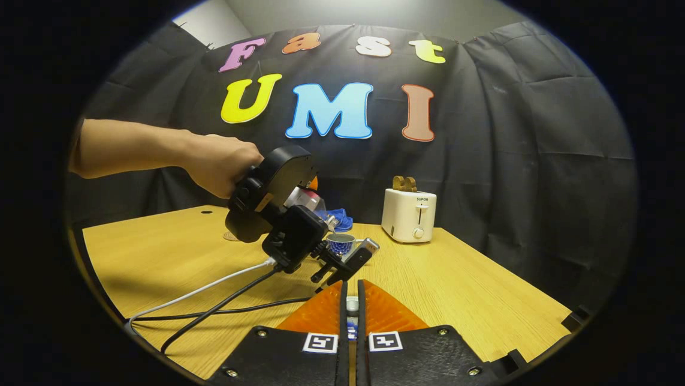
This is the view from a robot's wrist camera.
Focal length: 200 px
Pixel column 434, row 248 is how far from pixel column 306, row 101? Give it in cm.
79.8
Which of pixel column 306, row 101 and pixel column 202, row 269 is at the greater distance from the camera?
pixel column 306, row 101
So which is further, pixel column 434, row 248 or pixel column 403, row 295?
pixel column 434, row 248
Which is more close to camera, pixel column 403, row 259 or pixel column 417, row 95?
pixel column 403, row 259
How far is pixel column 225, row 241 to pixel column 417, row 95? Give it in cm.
95.6
